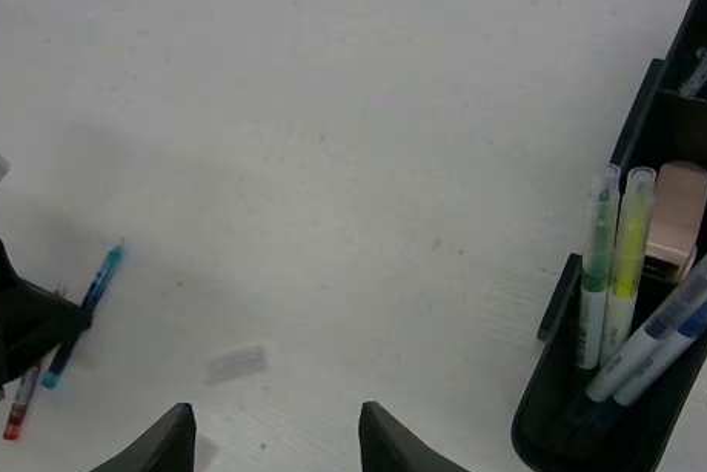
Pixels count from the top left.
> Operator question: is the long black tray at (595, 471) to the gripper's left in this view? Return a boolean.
False
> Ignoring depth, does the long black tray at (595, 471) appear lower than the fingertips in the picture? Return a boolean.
True
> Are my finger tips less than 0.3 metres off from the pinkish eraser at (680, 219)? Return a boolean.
True
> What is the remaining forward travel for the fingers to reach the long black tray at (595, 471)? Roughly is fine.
3 centimetres
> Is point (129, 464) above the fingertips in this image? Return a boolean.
False
